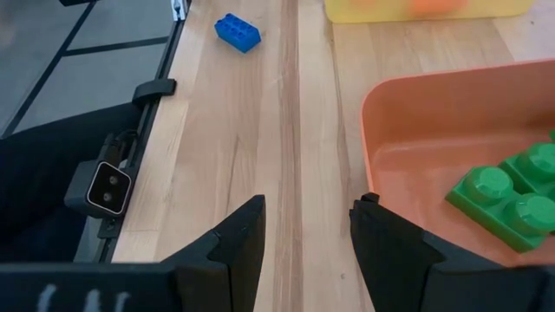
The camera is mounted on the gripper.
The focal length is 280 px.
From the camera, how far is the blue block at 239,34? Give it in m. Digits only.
0.375

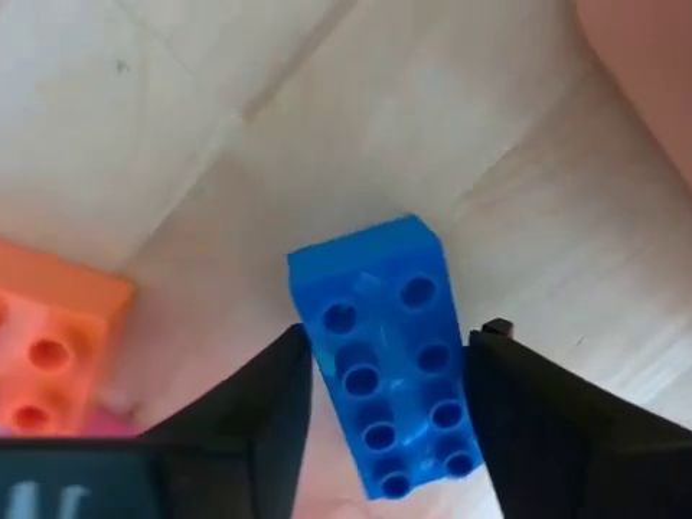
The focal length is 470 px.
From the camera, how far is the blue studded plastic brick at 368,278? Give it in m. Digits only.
0.094

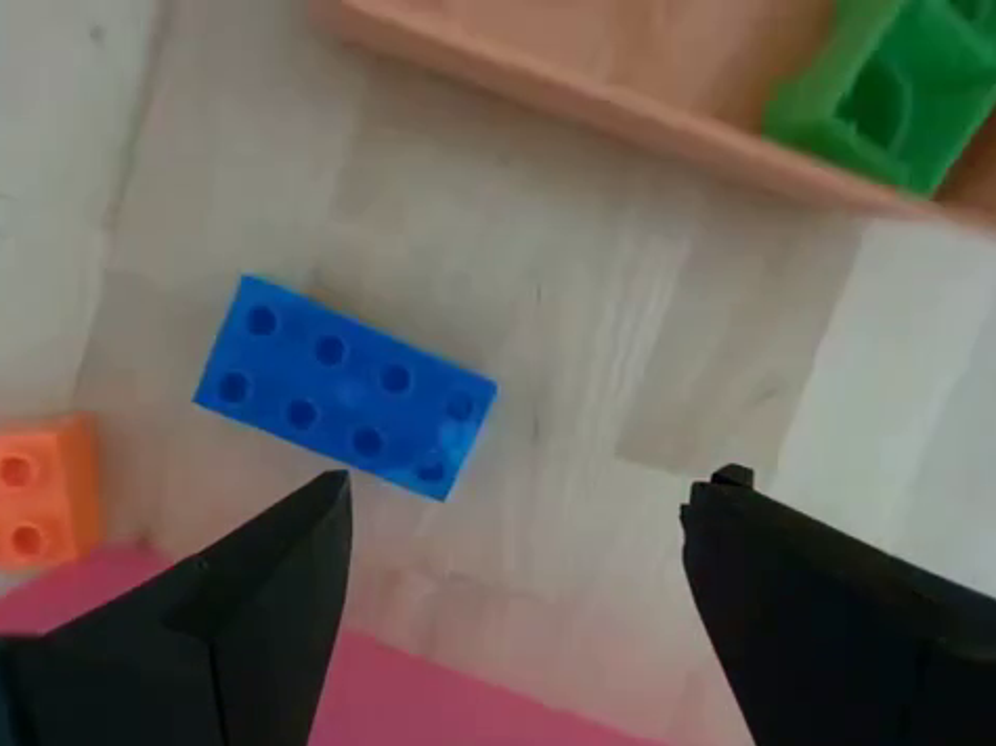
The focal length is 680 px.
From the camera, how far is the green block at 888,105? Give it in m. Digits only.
0.152

